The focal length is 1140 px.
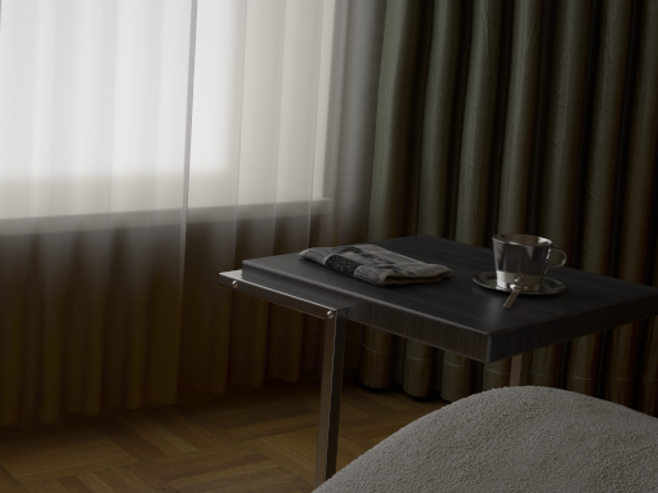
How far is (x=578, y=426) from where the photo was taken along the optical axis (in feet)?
4.25

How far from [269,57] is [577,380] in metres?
1.07

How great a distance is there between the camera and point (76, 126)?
2.37 m

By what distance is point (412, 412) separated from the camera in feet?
9.25

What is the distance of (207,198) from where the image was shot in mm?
2635

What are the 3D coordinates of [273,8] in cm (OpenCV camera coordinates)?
(-13, -55, 260)

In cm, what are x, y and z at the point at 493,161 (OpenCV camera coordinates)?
(40, -21, 280)

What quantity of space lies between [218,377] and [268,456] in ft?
0.97

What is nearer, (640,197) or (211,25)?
(211,25)

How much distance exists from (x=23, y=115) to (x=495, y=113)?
1120mm

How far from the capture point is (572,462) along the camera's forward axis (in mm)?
1220

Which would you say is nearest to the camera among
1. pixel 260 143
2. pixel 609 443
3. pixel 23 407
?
pixel 609 443

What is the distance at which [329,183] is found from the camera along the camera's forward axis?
2832 mm

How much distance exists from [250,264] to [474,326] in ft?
1.50

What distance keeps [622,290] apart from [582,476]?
80 centimetres

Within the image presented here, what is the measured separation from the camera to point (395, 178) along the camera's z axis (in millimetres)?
2810

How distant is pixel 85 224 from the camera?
8.01ft

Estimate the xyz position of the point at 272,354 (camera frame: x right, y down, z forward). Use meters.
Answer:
(-0.14, 0.27, 2.85)

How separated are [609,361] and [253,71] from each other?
3.65ft

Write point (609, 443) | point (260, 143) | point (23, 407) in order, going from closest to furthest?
point (609, 443) → point (23, 407) → point (260, 143)

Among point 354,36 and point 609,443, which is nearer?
point 609,443

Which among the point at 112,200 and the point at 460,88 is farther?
the point at 460,88

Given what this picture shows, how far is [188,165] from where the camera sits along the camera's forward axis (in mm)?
2529
